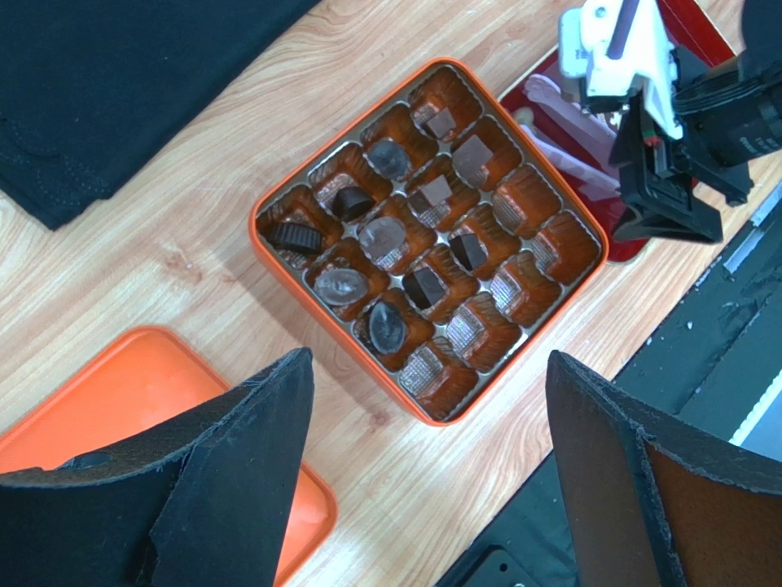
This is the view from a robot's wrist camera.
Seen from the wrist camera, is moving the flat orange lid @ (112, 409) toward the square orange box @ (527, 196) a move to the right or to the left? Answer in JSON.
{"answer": "right"}
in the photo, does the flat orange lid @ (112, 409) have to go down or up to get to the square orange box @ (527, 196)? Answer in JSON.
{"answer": "up"}
